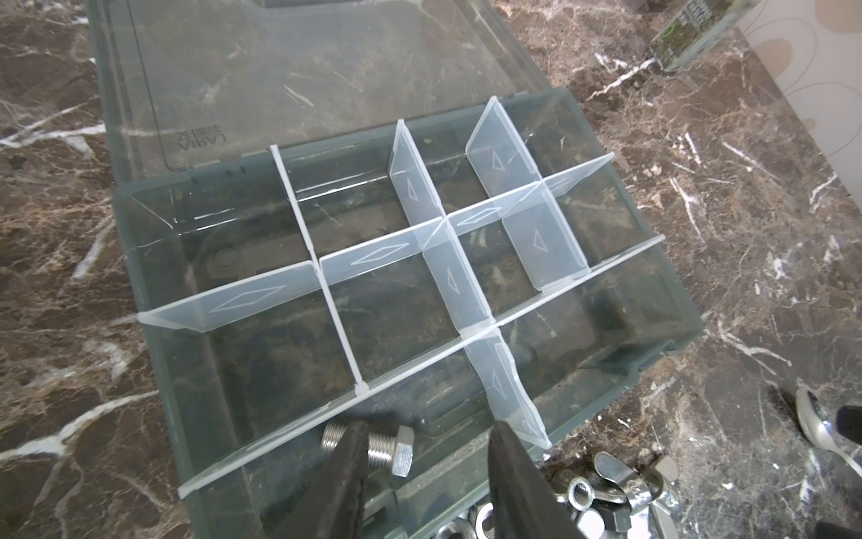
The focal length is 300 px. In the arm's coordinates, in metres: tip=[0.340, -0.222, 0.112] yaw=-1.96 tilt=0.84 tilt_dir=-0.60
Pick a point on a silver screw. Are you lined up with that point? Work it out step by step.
Silver screw: at (390, 450)
Going straight down, the gripper lands at: (386, 415)
Error right in the image ≈ 0.000 m
Error up in the image ≈ -0.014 m
Image right, in the arm's axes = (cos(yaw), sin(yaw)) = (cos(-1.96), sin(-1.96)) = (-0.379, -0.925)
Image up, in the arm's axes = (-sin(yaw), cos(yaw)) = (0.925, -0.379)
Move = error right × image right + error up × image up = 0.000 × (-0.379, -0.925) + (-0.014) × (0.925, -0.379) = (-0.013, 0.005) m
New position = tip + move = (0.340, -0.222) + (-0.013, 0.005) = (0.327, -0.217) m
Length of the move = √((-0.013)² + 0.005²) = 0.014 m
Lined up (within 0.02 m)? 0.014 < 0.02, so yes
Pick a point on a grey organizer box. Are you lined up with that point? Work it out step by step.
Grey organizer box: at (429, 277)
Going straight down, the gripper lands at: (386, 415)
Error right in the image ≈ 0.027 m
Error up in the image ≈ 0.085 m
Image right, in the arm's axes = (cos(yaw), sin(yaw)) = (cos(-1.96), sin(-1.96)) = (-0.379, -0.925)
Image up, in the arm's axes = (-sin(yaw), cos(yaw)) = (0.925, -0.379)
Move = error right × image right + error up × image up = 0.027 × (-0.379, -0.925) + 0.085 × (0.925, -0.379) = (0.068, -0.057) m
New position = tip + move = (0.340, -0.222) + (0.068, -0.057) = (0.408, -0.279) m
Length of the move = √(0.068² + (-0.057)²) = 0.089 m
Lined up (within 0.02 m)? 0.089 ≥ 0.02, so no
